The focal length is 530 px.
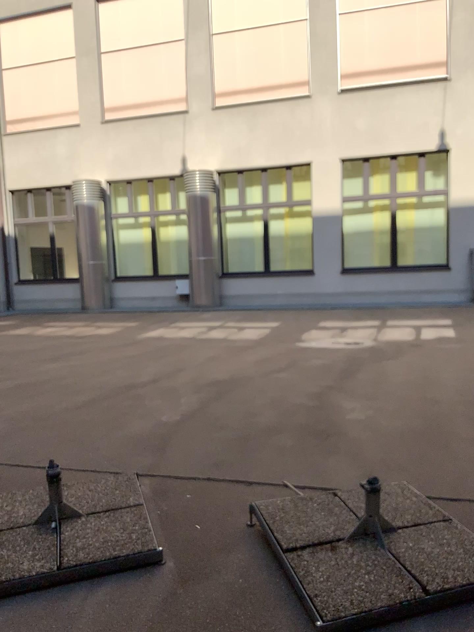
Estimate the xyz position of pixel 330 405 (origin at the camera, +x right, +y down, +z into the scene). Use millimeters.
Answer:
(804, 786, 4621)

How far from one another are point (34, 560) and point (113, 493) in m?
0.54

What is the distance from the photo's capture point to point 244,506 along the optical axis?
2748 mm

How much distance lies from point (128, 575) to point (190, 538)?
1.10ft

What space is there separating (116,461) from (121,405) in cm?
138

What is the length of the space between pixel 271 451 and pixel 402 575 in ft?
5.12

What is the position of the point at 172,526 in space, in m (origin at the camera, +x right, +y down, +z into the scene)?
(-0.32, 1.03, 2.58)

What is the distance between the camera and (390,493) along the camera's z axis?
261cm

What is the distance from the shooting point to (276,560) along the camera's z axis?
7.40ft

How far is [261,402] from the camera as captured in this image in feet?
15.8

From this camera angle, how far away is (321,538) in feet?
7.46

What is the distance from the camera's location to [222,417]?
4.39 metres

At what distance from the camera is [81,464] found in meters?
3.42

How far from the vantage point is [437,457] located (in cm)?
334

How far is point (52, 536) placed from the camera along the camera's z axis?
2.39m

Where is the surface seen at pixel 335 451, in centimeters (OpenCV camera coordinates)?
(64, 90, 347)
